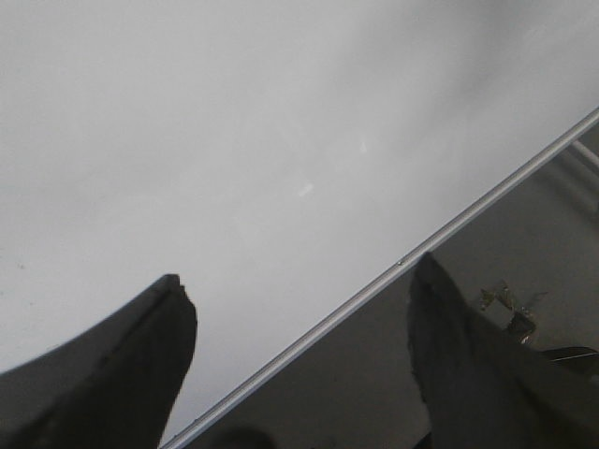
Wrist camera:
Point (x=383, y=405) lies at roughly 1.066 metres from the camera.
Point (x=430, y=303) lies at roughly 0.105 metres from the camera.
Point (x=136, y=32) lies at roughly 0.276 metres from the camera.
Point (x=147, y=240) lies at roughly 0.335 metres from the camera.
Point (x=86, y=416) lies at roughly 0.071 metres from the camera.
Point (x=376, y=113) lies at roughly 0.375 metres from the camera.
